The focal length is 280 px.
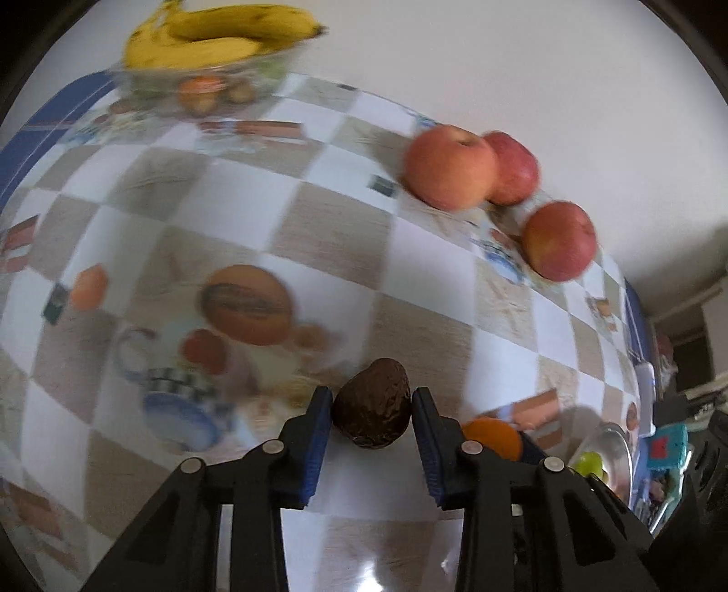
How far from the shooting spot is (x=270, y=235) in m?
0.147

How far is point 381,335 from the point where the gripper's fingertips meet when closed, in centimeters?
3.5

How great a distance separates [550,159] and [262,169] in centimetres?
34.2

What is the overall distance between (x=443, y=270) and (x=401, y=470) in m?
0.127

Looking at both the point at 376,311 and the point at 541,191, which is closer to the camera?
the point at 376,311

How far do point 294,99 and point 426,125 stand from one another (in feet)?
0.484

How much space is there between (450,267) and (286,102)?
0.222 m

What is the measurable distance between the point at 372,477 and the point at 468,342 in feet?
0.324

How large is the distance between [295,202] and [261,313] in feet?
0.244

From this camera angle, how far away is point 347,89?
0.235 meters

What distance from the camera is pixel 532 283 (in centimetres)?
22.0

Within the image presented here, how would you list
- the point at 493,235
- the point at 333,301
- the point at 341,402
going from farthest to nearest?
the point at 493,235 > the point at 333,301 > the point at 341,402

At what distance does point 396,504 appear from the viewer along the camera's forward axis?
0.128m

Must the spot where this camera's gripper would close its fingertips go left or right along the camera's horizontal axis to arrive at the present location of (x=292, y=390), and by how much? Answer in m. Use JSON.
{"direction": "left", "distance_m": 0.037}

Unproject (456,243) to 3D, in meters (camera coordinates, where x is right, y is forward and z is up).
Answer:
(0.066, 0.197, 0.057)

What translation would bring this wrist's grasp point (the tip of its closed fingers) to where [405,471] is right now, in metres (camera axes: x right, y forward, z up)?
(0.020, 0.005, -0.048)

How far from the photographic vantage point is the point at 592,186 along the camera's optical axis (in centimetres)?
26.8

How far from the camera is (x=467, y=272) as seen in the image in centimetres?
18.8

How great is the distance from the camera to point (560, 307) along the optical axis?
0.227 meters

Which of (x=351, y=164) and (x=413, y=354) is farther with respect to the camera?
(x=351, y=164)

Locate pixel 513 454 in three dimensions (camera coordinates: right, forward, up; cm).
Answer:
(7.7, 12.2, -7.1)

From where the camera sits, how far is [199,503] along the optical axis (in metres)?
0.052

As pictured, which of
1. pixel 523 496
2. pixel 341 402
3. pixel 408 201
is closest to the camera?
pixel 523 496

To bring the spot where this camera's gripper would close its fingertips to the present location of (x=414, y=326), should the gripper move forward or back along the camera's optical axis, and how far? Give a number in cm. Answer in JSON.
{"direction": "forward", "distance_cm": 2.9}

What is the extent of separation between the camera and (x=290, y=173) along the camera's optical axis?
16.6 centimetres

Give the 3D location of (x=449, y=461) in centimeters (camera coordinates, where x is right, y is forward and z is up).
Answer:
(2.5, 7.5, -4.3)

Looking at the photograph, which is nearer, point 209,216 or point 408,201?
point 209,216
